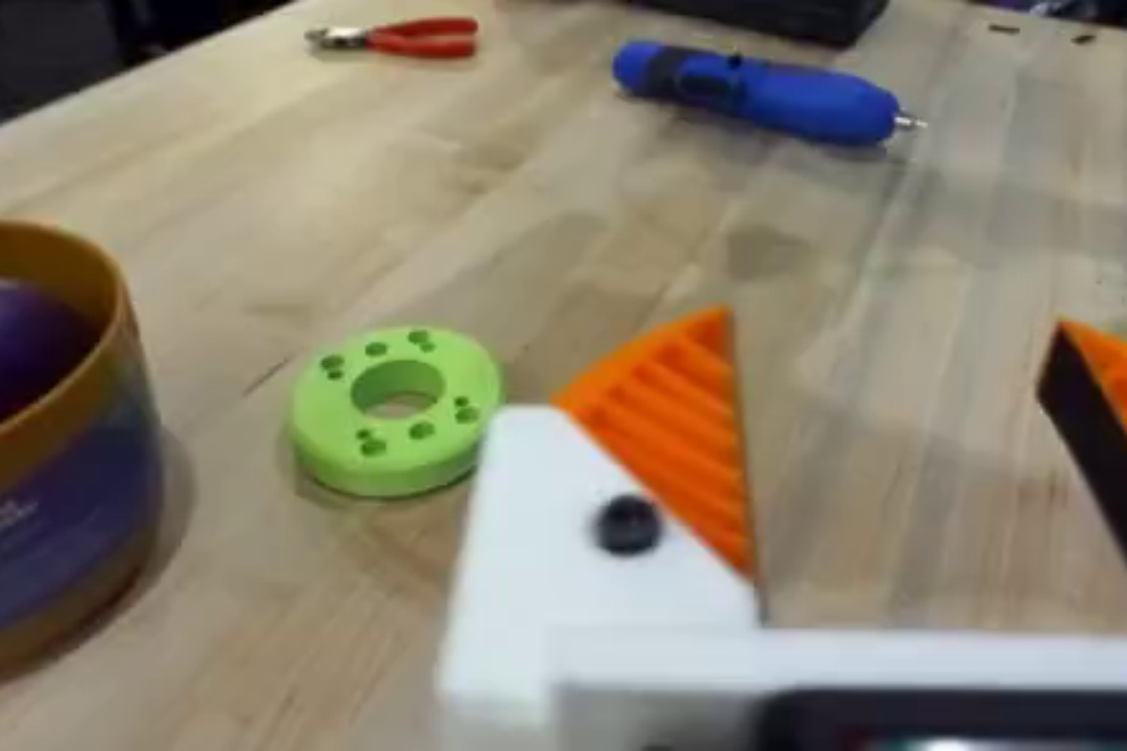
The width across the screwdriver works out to 4.5 centimeters.
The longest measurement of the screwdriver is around 21.3 centimeters.
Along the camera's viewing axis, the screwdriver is 63.4 centimeters out.
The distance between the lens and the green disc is 40.2 centimeters.
